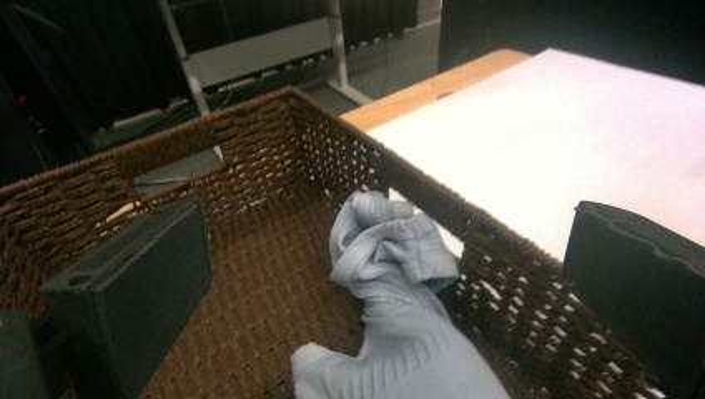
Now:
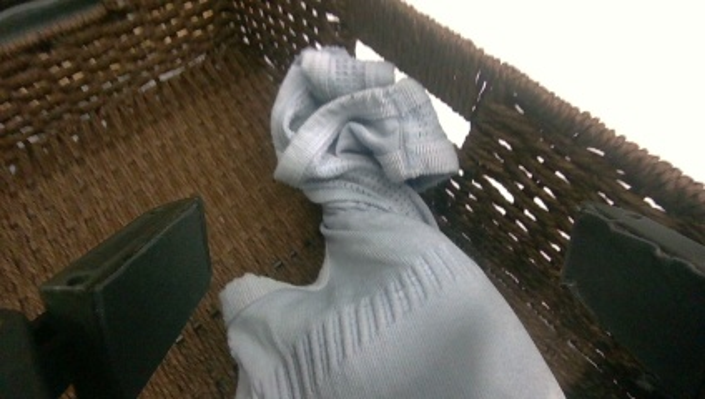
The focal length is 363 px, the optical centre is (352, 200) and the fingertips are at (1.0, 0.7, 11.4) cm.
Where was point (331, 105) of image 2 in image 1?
[371, 229]
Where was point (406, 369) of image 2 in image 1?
out of view
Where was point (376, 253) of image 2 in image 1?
[399, 331]
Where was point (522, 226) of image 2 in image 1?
[511, 319]
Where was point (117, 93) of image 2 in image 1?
[220, 216]
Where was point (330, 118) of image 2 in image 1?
[369, 238]
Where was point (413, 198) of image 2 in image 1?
[430, 296]
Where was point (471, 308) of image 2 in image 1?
[459, 367]
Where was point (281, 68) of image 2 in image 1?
[336, 198]
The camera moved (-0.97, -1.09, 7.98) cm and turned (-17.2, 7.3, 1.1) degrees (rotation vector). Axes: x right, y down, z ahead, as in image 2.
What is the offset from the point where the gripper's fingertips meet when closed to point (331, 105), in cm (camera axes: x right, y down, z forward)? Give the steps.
Same point in image 1: (371, 229)
Lens distortion: small
Corrected for the turn = (371, 229) rotated by (17.2, -7.3, -1.1) degrees = (324, 119)
Parallax in y = 119 - 105 = 14 px
Pixels from centre = 119 - 200 = -81 px
Depth = (focal length * move down - pixels from centre * move ahead) / parallax = (363 * (-1.09) - (-81) * 7.98) / 14 = (-395.67 - (-646.38)) / 14 = 250.71 / 14 = 17.9 cm
Right of the camera = (x - centre x) * depth / focal length = (331 - 352) * 17.9 / 363 = -1.0 cm
Down from the camera = (y - centre y) * depth / focal length = (105 - 200) * 17.9 / 363 = -4.7 cm
Offset = (right, down, depth) - fingertips = (-1.0, -4.7, 17.9) - (1.0, 0.7, 11.4) = (-2.0, -5.4, 6.5) cm
Would closing now pinch that exact spot? no
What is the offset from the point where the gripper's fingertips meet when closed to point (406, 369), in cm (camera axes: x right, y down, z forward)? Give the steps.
Same point in image 1: out of view, so can't triangulate
Depth by eye ≈ 11.1 cm
Right of the camera = (x - centre x) * depth / focal length = (406 - 352) * 11.1 / 363 = 1.7 cm
Down from the camera = (y - centre y) * depth / focal length = (369 - 200) * 11.1 / 363 = 5.2 cm
Offset = (right, down, depth) - fingertips = (1.7, 5.2, 11.1) - (1.0, 0.7, 11.4) = (0.7, 4.5, -0.3) cm
Would closing now pinch that exact spot? no
